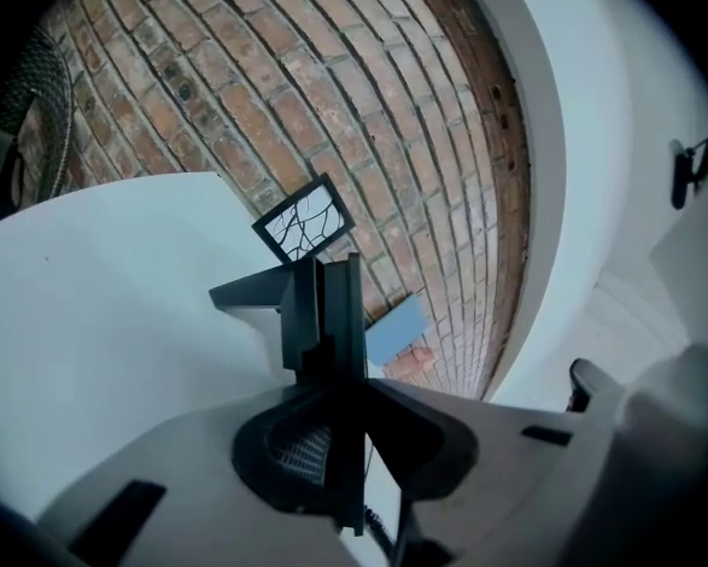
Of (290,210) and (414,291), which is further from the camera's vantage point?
(414,291)

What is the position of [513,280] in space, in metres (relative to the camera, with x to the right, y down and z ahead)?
(0.660, -0.015, 0.622)

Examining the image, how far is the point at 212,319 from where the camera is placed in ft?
0.38

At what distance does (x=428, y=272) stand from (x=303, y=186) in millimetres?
368

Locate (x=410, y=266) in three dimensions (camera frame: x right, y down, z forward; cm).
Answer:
(14.1, -4.4, 44.2)

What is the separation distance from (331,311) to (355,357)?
0.03m

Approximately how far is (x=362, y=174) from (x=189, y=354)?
13.73 inches

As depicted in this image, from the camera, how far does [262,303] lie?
0.341 ft

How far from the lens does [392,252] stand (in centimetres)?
40.8

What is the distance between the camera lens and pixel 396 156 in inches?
11.78

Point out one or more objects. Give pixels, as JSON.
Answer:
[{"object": "dark handset", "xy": [322, 293]}]

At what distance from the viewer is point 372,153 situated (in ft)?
0.94

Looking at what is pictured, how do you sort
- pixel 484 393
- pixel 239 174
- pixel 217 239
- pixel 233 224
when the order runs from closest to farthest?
pixel 217 239, pixel 233 224, pixel 239 174, pixel 484 393

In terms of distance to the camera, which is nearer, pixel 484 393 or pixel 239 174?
pixel 239 174

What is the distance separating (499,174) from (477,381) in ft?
5.23

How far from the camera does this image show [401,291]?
478mm

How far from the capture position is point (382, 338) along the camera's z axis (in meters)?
0.50

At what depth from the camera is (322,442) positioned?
75 millimetres
